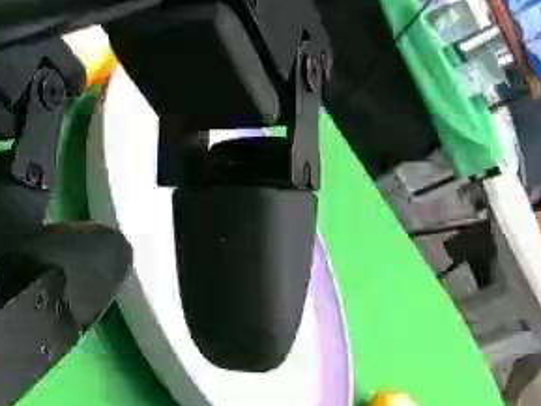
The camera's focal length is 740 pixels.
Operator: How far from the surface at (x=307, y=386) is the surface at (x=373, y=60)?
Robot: I get 72.8 cm.
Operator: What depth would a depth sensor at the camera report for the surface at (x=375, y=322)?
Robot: That's 52.9 cm.
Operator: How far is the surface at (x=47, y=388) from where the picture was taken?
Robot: The depth is 21.5 cm.
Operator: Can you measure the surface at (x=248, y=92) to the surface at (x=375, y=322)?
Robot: I'd say 41.6 cm.
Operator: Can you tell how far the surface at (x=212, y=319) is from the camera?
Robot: It's 14.1 cm away.
